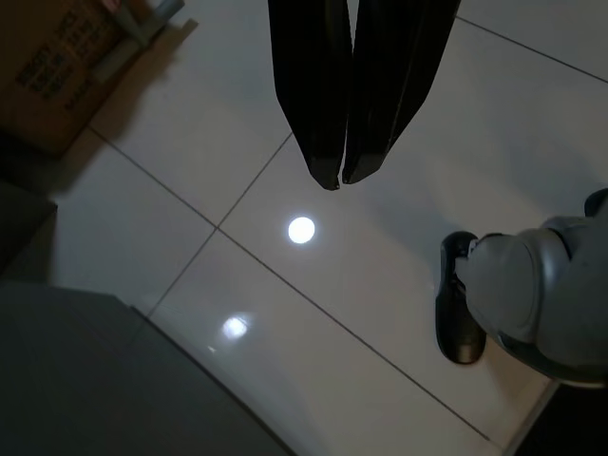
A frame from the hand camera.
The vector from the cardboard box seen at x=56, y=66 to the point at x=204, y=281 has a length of 17.3 in.
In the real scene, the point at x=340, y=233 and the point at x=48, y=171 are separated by 25.6 in, point to point.
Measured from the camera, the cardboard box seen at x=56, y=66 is 24.7 in away.
